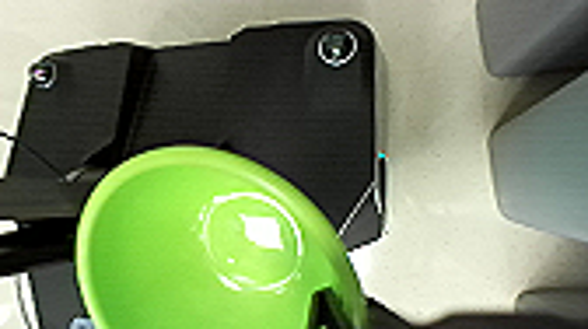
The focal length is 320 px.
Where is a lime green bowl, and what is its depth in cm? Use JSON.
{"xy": [211, 250], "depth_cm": 16.4}
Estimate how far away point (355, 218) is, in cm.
41.2
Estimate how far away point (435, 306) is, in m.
0.66
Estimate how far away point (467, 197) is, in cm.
66.4
